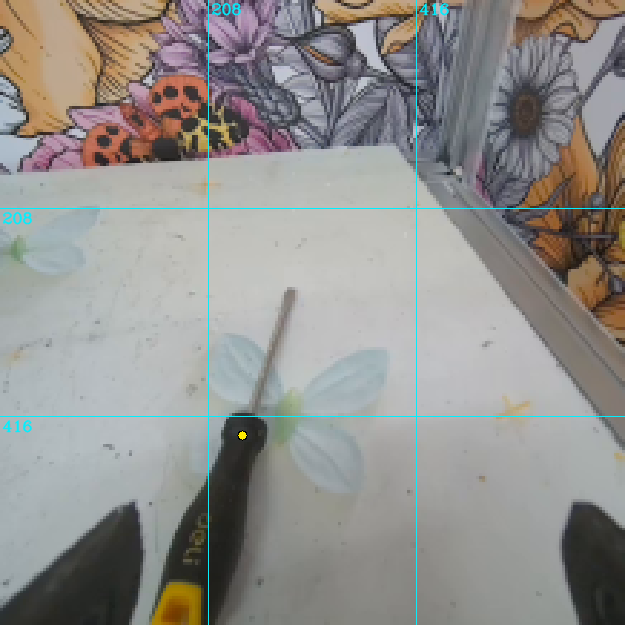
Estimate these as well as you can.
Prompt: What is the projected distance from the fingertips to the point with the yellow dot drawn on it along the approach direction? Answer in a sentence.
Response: Measured along the approach axis, the fingertips are short of the point with the yellow dot drawn on it by 8.8 cm.

